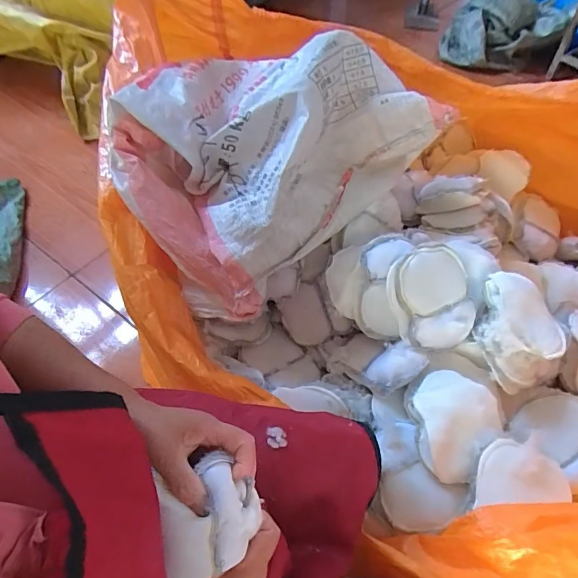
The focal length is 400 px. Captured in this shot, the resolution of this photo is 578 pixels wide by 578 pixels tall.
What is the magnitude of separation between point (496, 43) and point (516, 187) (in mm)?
1047

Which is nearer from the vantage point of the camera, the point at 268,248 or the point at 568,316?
the point at 268,248

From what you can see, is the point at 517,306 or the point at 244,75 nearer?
the point at 517,306

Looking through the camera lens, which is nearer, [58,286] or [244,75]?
[244,75]

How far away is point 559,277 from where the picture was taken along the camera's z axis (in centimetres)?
93.0

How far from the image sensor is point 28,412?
9.28 inches

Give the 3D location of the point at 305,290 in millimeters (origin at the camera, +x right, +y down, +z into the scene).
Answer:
(35, 8, 818)

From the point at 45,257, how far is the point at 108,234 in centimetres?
59.7

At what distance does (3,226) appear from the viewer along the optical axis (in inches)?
47.22

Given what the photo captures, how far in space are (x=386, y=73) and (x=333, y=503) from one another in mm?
755

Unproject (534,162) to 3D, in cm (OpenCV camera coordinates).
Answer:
(62.6, -31.4, 104.3)

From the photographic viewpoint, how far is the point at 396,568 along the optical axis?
0.475 metres

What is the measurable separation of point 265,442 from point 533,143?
3.489 feet

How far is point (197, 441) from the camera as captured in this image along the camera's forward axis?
348mm

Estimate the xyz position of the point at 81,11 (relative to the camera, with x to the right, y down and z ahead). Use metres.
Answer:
(-0.631, -0.833, 1.374)

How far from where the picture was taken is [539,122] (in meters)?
1.000

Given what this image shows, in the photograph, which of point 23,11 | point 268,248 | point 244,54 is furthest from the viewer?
point 23,11

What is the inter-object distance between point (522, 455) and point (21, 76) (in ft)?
6.382

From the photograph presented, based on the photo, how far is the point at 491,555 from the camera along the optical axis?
449 millimetres

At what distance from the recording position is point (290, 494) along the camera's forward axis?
0.448 m

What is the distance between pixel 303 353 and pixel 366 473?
0.366 m

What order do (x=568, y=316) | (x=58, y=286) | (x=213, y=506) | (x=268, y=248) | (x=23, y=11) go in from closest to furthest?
(x=213, y=506) < (x=268, y=248) < (x=568, y=316) < (x=58, y=286) < (x=23, y=11)

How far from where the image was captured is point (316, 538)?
0.481 meters
